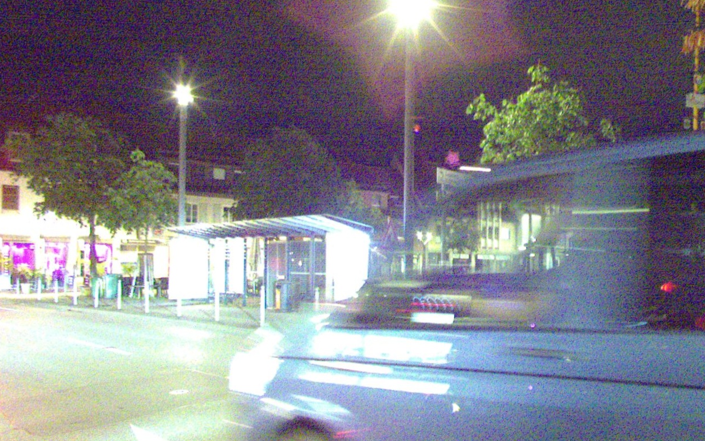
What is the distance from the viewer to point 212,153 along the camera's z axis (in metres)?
45.4

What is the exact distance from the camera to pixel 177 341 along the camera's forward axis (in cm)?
1162

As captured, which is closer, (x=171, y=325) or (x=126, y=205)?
(x=171, y=325)

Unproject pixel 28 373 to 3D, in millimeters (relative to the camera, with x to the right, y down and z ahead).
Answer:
(-4436, 2068, 8307)

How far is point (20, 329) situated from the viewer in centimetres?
1419

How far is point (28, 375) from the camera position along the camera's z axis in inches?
315

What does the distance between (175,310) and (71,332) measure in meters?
5.76

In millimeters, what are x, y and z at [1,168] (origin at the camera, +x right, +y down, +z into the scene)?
(-20260, -2852, 36105)

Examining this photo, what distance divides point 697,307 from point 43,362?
941 centimetres

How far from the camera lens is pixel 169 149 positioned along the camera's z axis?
4338 cm

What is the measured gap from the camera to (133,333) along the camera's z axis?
43.6 feet

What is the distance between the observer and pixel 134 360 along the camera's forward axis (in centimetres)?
905

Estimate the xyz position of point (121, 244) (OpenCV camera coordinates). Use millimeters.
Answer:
(-14845, 1640, 39074)

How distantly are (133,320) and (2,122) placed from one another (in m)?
28.4

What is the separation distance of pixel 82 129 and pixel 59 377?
2229 centimetres

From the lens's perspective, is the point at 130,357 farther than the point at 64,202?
No

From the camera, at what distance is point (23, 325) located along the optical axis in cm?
1532

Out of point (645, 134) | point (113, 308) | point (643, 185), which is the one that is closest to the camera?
point (645, 134)

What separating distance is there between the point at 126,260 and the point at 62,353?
1228 inches

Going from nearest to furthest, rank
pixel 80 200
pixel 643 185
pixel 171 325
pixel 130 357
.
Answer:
pixel 643 185 < pixel 130 357 < pixel 171 325 < pixel 80 200

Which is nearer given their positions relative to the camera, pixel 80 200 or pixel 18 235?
pixel 80 200

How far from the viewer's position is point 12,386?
24.5 ft

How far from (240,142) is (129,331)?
36.3 meters
